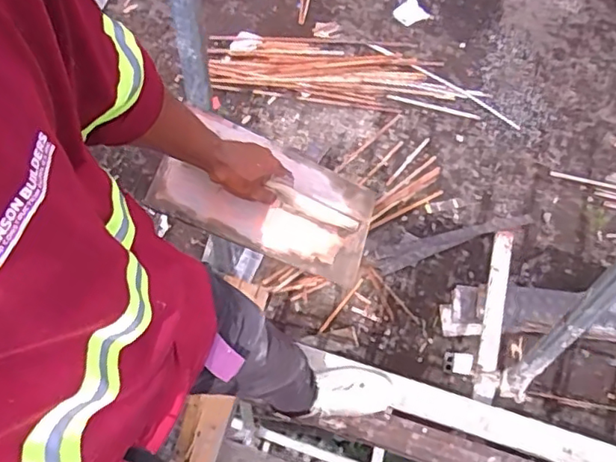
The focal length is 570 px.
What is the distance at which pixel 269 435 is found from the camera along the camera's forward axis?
2.690 m

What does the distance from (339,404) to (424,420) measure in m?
0.216

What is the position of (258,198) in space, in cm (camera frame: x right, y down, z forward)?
(-6.7, -4.4, 76.5)

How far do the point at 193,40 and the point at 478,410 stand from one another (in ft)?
3.433

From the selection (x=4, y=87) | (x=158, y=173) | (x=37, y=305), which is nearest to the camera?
(x=4, y=87)

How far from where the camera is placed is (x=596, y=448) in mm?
1344

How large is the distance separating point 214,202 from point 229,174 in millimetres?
112

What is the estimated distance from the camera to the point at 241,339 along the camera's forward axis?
0.758m

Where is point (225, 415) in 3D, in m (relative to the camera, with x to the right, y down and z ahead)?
(-0.192, 0.428, 1.319)

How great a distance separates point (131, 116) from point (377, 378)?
3.321 ft

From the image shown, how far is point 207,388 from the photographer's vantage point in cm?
82.8

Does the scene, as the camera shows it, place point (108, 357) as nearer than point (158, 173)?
Yes

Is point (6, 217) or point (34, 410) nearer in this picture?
point (6, 217)

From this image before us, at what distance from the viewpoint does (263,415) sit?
271.9cm

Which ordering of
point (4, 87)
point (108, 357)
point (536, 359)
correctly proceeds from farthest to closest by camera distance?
point (536, 359) → point (108, 357) → point (4, 87)

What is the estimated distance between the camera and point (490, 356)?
4.786 ft

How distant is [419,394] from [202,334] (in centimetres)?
89.4

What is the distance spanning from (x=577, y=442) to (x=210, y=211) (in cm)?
105.9

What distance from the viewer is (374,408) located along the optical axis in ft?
4.407

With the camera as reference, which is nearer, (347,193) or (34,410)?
(34,410)

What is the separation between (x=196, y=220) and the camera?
0.790m

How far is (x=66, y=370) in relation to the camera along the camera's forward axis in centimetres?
36.2

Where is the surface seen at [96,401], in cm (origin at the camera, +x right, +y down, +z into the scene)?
(-15.2, 12.3, 40.2)
